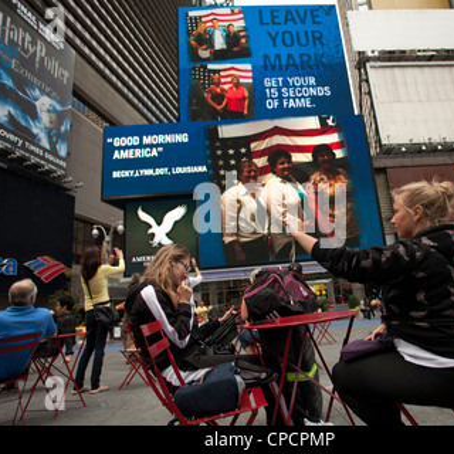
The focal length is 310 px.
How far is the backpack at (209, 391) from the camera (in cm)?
162.6
